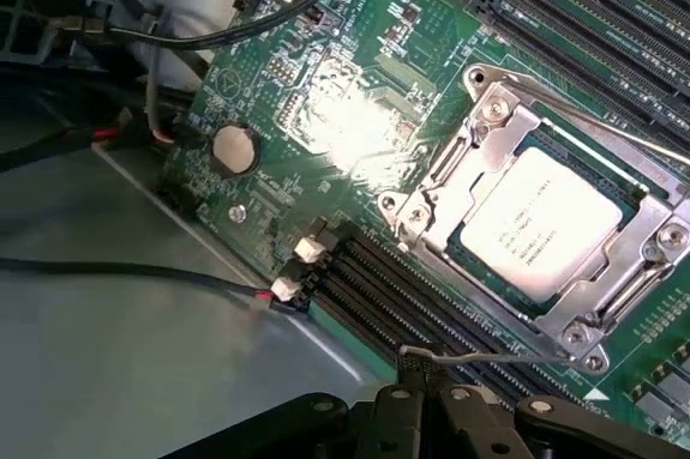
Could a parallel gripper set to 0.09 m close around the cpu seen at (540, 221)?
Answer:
Yes.
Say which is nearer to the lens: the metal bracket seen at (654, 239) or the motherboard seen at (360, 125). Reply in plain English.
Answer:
Looking at the metal bracket seen at (654, 239) and the motherboard seen at (360, 125), the camera sits closer to the metal bracket.
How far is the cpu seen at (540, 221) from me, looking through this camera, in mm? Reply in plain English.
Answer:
In this image, the depth of the cpu seen at (540, 221) is roughly 156 mm.
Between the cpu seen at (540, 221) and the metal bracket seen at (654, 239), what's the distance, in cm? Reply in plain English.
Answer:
A string stretched from the cpu seen at (540, 221) to the metal bracket seen at (654, 239) would measure 4 cm.
